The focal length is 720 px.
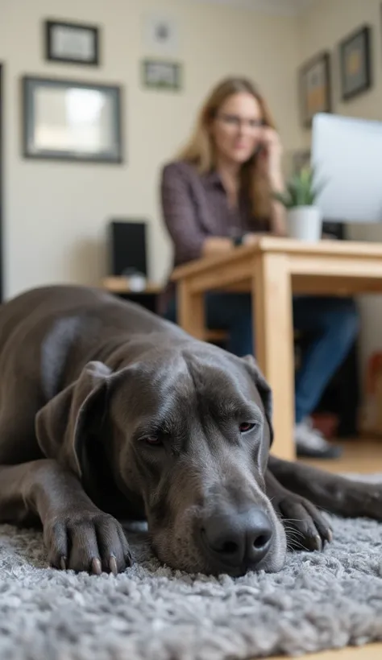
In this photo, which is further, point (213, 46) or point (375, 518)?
point (213, 46)

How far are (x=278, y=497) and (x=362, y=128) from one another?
138 centimetres

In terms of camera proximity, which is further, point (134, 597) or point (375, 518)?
point (375, 518)

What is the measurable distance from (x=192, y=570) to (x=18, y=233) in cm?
414

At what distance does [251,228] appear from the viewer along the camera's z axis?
3.22m

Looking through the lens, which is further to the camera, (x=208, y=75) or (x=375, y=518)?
(x=208, y=75)

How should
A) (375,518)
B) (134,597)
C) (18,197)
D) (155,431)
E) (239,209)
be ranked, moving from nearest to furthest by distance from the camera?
1. (134,597)
2. (155,431)
3. (375,518)
4. (239,209)
5. (18,197)

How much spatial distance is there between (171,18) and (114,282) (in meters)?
2.08

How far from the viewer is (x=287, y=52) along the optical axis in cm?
551

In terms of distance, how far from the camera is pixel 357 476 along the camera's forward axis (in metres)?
2.15

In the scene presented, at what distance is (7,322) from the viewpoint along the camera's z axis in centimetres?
186

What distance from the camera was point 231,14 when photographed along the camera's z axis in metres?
5.38

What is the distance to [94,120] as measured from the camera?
499 cm

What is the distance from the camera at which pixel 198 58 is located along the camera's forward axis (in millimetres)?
5281

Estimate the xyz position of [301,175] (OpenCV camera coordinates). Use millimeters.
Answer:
(337, -476, 2213)

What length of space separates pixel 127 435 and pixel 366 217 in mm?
1404

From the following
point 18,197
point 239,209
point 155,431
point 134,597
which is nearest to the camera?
point 134,597

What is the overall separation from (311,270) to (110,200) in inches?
123

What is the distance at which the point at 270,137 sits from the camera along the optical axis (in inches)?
120

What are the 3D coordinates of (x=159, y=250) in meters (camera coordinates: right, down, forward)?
(-0.22, -0.56, 5.10)

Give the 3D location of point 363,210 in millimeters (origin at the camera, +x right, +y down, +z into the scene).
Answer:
(542, -377, 2275)

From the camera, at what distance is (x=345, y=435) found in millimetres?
4457

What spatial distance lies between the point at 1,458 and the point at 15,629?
720 mm
